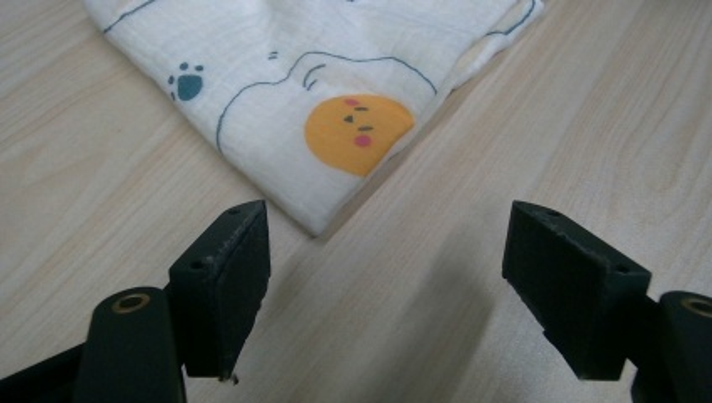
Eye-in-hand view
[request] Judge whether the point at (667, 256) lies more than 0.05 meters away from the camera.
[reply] Yep.
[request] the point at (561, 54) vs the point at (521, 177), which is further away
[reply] The point at (561, 54).
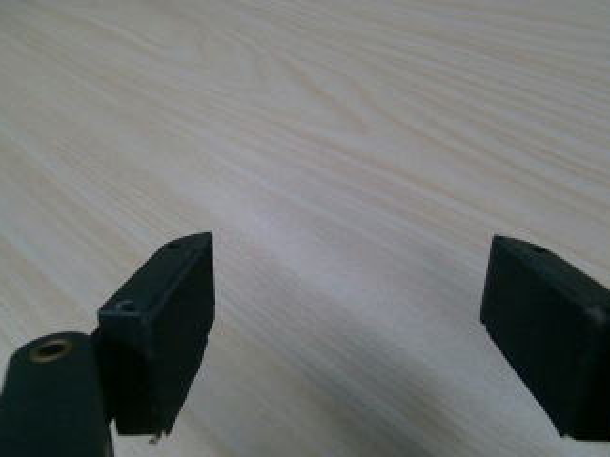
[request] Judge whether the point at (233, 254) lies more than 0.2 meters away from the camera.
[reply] Nope.
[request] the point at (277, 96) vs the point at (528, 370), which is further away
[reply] The point at (277, 96).
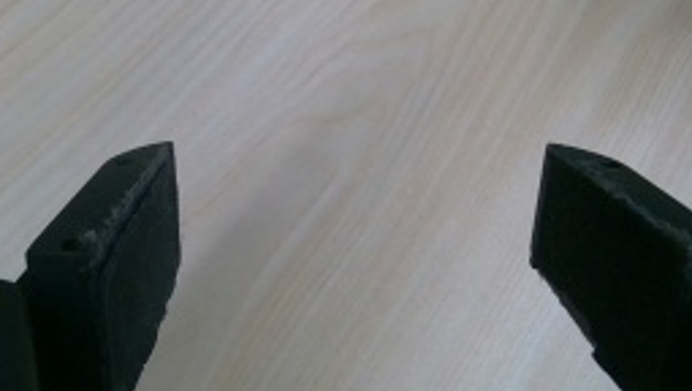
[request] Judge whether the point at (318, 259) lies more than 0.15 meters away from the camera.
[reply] Yep.
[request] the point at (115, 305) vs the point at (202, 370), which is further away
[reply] The point at (202, 370).
